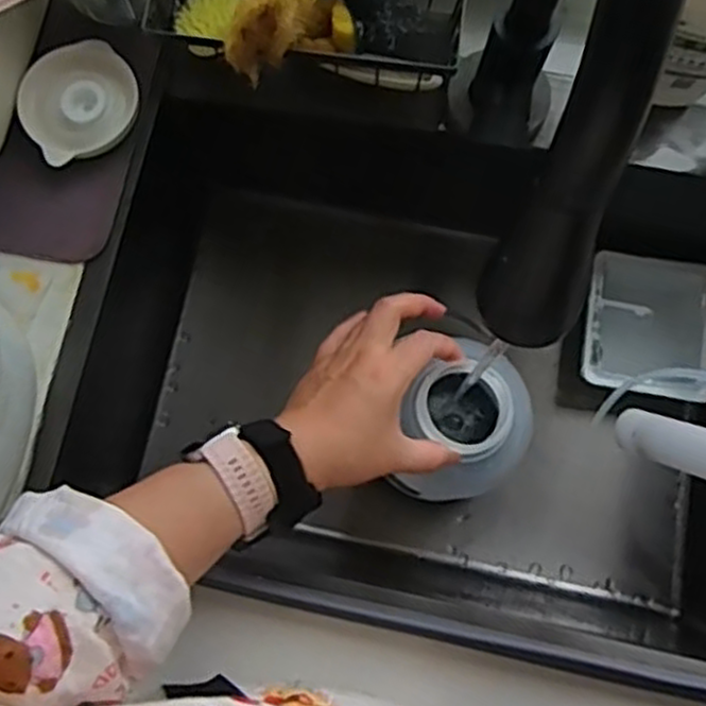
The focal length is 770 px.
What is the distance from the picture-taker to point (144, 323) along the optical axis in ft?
2.376

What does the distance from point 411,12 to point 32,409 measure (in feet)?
1.351

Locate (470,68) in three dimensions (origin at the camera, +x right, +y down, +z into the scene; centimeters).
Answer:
(9.5, -23.0, 61.1)

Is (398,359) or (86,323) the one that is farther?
(86,323)

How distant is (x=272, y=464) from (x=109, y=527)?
4.04 inches

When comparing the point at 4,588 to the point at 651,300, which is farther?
the point at 651,300

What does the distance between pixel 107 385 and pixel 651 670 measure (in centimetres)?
46.6

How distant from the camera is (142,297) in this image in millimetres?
707

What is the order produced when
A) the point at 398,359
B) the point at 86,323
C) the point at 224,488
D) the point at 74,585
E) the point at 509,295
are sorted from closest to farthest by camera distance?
the point at 509,295, the point at 74,585, the point at 224,488, the point at 398,359, the point at 86,323

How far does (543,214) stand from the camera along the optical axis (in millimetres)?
309

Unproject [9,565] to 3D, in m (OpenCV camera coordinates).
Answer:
(-0.168, 0.103, 0.381)

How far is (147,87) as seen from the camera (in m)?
0.624

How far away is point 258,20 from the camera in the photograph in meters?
0.498

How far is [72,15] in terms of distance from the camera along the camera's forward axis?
0.660 metres

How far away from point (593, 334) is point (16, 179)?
1.767ft

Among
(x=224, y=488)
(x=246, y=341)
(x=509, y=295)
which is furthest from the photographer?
(x=246, y=341)

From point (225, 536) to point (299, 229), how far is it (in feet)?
1.371

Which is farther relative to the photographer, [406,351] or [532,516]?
[532,516]

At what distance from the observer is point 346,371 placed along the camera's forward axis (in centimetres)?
51.1

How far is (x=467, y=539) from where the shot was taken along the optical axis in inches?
29.98

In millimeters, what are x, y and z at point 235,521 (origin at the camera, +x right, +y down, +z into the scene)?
(-70, 99, 464)

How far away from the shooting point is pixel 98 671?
39.0cm

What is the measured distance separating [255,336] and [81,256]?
25.3cm
